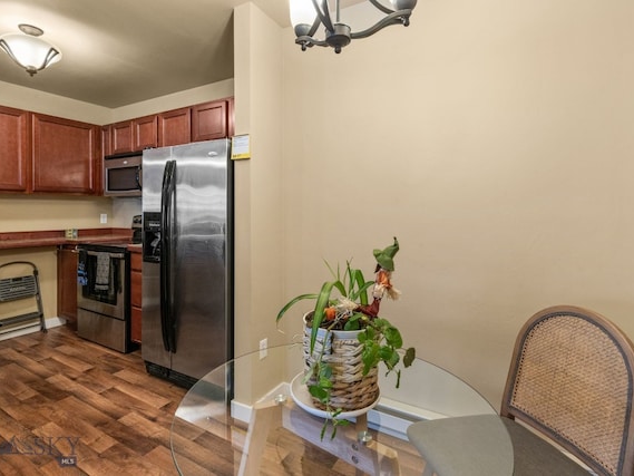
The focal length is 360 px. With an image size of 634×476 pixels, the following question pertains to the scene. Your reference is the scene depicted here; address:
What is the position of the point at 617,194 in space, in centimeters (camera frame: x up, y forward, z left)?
(19, 162, -131)

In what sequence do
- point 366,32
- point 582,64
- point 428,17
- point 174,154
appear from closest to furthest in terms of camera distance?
1. point 366,32
2. point 582,64
3. point 428,17
4. point 174,154

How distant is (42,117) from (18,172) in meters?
0.58

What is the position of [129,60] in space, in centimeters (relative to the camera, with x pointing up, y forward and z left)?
(146, 288, 154)

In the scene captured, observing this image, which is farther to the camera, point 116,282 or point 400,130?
point 116,282

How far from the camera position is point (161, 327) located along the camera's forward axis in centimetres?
267

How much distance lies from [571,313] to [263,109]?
1.91 meters

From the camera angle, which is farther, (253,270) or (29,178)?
(29,178)

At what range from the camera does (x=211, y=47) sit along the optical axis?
2.68 meters

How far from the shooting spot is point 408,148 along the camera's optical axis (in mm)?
2065

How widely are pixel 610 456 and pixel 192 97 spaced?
12.8 ft

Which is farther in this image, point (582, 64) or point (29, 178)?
point (29, 178)

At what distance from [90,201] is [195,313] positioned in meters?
2.61

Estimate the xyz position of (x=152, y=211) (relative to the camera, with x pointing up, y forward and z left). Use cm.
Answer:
(20, 269, 127)

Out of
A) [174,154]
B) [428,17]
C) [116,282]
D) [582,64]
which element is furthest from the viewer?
[116,282]

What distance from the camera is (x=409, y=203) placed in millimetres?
2078

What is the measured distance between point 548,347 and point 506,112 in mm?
1134

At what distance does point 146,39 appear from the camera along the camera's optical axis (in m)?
2.53

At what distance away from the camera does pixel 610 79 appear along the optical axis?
1.62 meters

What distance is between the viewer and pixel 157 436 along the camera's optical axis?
201cm

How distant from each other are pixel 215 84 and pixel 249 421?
3084 mm

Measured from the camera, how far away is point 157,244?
2.69 metres

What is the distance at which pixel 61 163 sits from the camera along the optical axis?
3.49 m
